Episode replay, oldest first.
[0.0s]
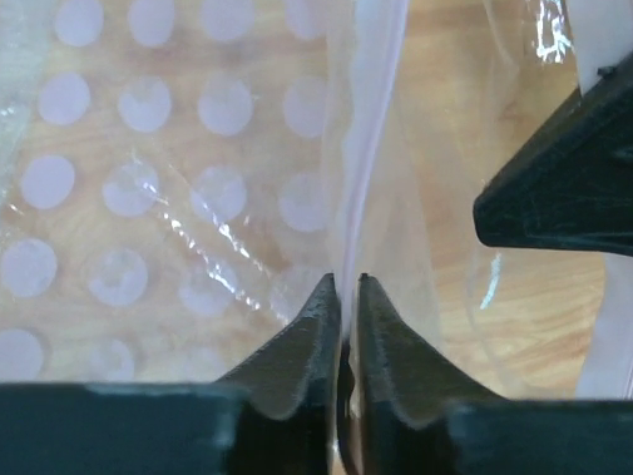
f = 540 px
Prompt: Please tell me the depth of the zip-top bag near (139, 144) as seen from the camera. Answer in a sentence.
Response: The distance from the camera to the zip-top bag near (139, 144) is 27.3 centimeters.

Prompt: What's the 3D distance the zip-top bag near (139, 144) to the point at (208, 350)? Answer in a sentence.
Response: Taking depth into account, the zip-top bag near (139, 144) and the point at (208, 350) are 10.7 centimeters apart.

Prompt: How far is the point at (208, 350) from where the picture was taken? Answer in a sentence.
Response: The range from the camera to the point at (208, 350) is 26.3 centimeters.

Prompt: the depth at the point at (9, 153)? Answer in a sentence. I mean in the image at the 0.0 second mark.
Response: Along the camera's viewing axis, the point at (9, 153) is 26.3 centimeters out.

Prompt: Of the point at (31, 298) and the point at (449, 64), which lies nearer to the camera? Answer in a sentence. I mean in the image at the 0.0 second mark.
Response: Between the point at (31, 298) and the point at (449, 64), the one closer to the camera is the point at (31, 298).

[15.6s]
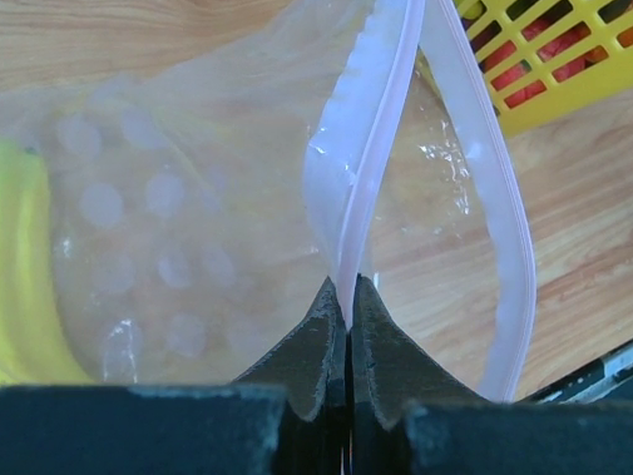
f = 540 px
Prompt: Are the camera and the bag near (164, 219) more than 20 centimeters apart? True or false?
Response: true

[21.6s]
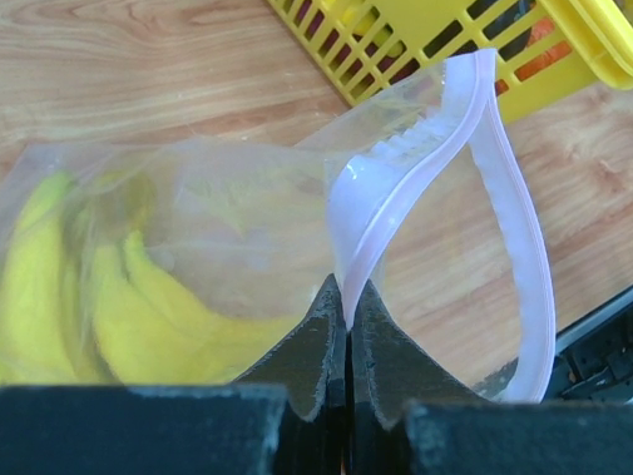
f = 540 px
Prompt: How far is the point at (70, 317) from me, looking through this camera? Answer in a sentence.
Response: The distance from the camera to the point at (70, 317) comes out to 31.7 centimeters.

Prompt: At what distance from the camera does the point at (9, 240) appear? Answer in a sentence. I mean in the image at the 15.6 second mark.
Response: Judging by eye, the point at (9, 240) is 30.4 centimeters from the camera.

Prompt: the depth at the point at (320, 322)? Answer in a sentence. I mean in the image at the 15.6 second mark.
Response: Relative to the camera, the point at (320, 322) sits at a depth of 10.9 centimeters.

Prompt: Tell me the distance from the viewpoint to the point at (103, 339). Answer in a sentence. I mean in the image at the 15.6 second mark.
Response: The point at (103, 339) has a depth from the camera of 32.4 centimeters.

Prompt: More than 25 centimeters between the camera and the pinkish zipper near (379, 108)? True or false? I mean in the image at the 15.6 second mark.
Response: false

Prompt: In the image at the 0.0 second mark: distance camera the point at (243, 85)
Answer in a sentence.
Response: The picture puts the point at (243, 85) at a depth of 28.6 centimeters.

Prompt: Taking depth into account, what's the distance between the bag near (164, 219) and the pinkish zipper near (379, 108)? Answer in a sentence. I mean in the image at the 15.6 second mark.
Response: The straight-line distance between the bag near (164, 219) and the pinkish zipper near (379, 108) is 24.5 centimeters.

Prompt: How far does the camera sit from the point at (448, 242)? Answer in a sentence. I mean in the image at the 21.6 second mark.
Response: The camera is separated from the point at (448, 242) by 46.6 centimeters.

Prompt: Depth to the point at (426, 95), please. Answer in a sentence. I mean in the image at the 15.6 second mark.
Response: The distance from the camera to the point at (426, 95) is 41.3 centimeters.

